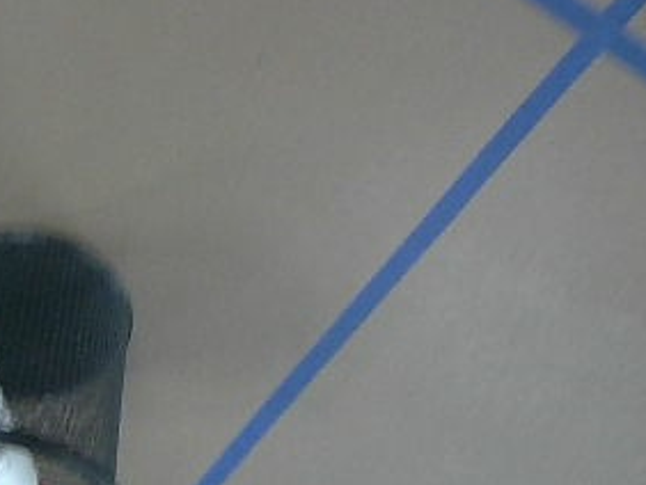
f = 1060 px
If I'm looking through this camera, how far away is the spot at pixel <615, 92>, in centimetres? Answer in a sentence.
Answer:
Seen from the camera, the spot at pixel <615, 92> lies at a depth of 38.0 centimetres.
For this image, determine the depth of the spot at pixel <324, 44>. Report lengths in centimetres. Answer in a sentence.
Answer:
From the viewpoint of this photo, the spot at pixel <324, 44> is 35.7 centimetres away.
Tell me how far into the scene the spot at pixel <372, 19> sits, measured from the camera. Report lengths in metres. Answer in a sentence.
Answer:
The camera sees the spot at pixel <372, 19> at a depth of 0.353 metres.
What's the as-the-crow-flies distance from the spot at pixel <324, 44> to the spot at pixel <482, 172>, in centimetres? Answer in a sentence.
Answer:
Measured point to point, the spot at pixel <324, 44> and the spot at pixel <482, 172> are 8.2 centimetres apart.
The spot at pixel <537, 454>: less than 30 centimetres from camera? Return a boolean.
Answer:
false
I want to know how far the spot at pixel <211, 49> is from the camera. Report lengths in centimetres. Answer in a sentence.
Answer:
The spot at pixel <211, 49> lies at roughly 35.3 centimetres from the camera.
